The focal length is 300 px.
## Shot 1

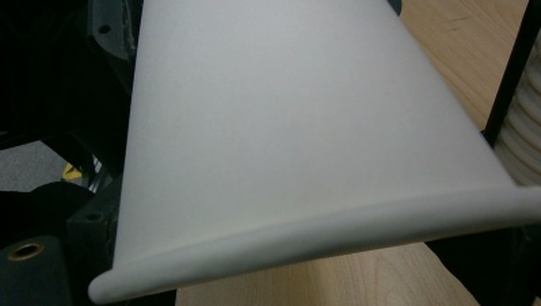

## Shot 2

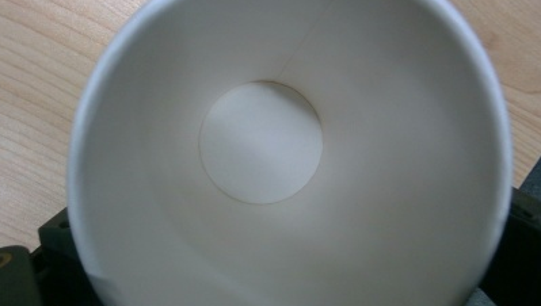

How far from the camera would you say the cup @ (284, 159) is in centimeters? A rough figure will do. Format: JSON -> {"result_cm": 14}
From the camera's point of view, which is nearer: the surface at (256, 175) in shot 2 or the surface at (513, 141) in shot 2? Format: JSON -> {"result": "surface at (256, 175) in shot 2"}
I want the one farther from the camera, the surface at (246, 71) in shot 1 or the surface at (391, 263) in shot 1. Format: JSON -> {"result": "surface at (391, 263) in shot 1"}
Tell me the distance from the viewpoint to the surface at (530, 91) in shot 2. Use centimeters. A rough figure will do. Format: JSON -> {"result_cm": 16}
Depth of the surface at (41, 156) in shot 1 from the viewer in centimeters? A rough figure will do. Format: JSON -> {"result_cm": 129}
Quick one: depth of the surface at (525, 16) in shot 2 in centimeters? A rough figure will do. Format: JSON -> {"result_cm": 15}
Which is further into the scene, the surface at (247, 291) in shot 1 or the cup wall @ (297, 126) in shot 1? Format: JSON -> {"result": "surface at (247, 291) in shot 1"}
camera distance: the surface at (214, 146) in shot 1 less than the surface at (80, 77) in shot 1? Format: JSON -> {"result": true}
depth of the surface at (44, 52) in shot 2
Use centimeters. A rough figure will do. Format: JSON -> {"result_cm": 13}
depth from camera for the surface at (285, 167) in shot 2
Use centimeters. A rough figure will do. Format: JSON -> {"result_cm": 14}
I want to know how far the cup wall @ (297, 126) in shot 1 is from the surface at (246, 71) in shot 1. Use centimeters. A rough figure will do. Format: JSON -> {"result_cm": 2}
